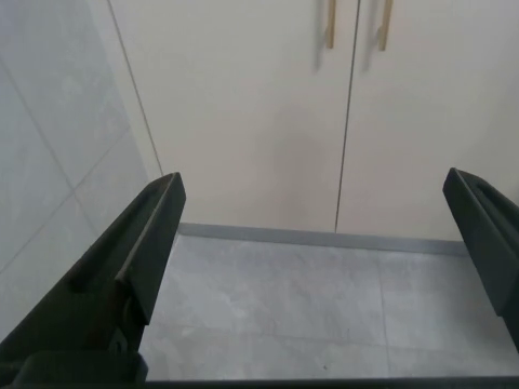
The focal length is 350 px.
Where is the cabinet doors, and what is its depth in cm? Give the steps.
Location: (268, 108)
Edges: (146, 115), (345, 115)
Size in the image = 345 - 146 = 199 px
Real size ≈ 40.3 cm
Distance from the camera = focal length × real size / size in the image = 350 × 40.3 / 199 = 70.9 cm
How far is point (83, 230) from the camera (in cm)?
59.6
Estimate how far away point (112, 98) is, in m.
0.664
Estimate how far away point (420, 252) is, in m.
1.000
